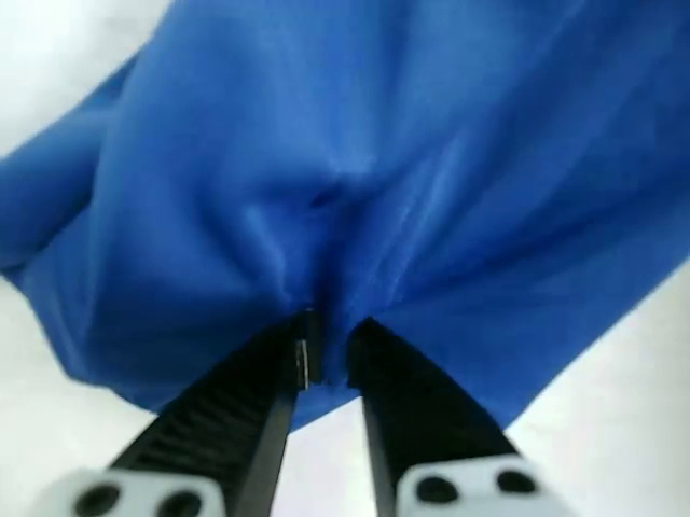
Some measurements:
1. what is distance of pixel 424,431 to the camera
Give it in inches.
3.5 in
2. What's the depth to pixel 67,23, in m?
0.101 m
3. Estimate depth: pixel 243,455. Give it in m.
0.083 m
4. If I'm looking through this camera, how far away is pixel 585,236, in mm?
123 mm
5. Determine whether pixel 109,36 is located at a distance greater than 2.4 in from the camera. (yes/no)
yes
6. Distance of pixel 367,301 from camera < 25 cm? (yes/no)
yes
